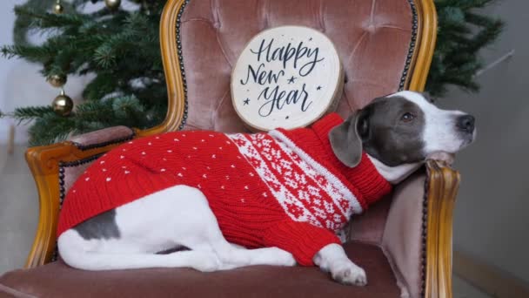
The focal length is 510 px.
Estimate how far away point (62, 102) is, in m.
1.715
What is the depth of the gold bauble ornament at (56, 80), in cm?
172.0
